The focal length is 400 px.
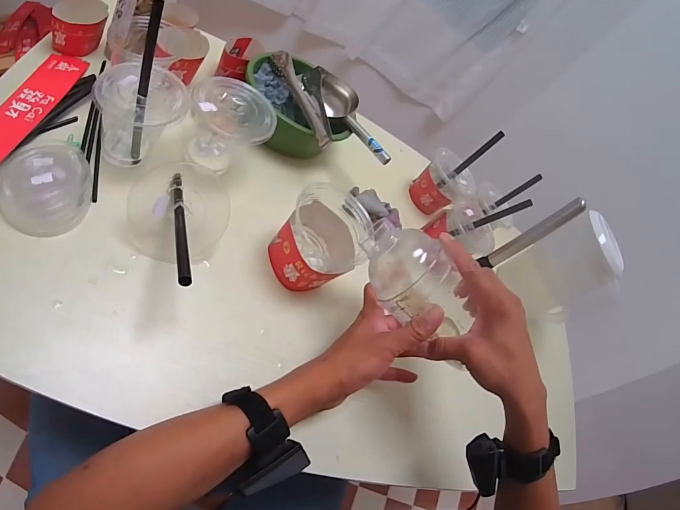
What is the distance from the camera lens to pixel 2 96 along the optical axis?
12.08 inches

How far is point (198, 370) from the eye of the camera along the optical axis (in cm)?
34.4

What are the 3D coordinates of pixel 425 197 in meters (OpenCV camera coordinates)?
(0.145, -0.097, 0.665)

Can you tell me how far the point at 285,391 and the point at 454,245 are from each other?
207 millimetres

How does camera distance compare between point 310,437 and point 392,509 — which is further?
point 392,509

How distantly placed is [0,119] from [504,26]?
1.61 m

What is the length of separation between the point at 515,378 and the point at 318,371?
18.0 centimetres

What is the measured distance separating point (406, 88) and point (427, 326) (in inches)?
55.24

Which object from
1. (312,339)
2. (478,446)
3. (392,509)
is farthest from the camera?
(392,509)

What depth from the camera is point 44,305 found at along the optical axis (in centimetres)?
27.8

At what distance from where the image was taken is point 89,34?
1.258 feet

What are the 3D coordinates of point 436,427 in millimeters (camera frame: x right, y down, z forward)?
(132, 218, 477)

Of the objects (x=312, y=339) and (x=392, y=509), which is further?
(x=392, y=509)

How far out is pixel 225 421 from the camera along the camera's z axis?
279mm

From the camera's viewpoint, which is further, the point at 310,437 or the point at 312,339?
the point at 312,339

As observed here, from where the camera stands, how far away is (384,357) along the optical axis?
0.35 m

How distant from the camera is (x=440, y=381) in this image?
0.51 metres

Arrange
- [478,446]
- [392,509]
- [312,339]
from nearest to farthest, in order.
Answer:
[478,446] < [312,339] < [392,509]

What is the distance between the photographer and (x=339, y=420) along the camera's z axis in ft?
1.32

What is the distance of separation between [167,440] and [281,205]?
1.060 ft

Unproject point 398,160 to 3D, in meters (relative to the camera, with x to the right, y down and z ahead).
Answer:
(0.110, -0.172, 0.718)

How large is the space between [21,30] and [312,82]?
88.3 cm

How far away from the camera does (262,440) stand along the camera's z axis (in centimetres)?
29.1
